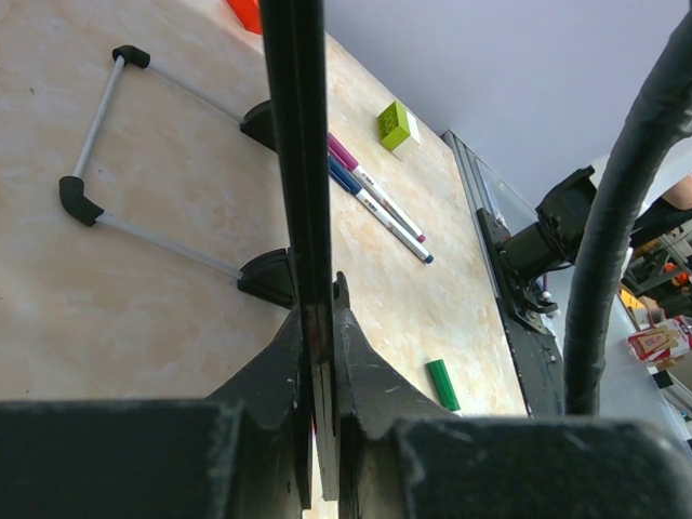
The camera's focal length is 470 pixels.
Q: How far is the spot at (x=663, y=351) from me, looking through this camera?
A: 86.7 centimetres
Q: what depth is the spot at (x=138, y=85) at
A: 29.9 centimetres
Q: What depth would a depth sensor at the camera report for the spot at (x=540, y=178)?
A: 91.7 centimetres
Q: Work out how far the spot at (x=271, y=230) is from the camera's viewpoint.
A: 31.7 centimetres
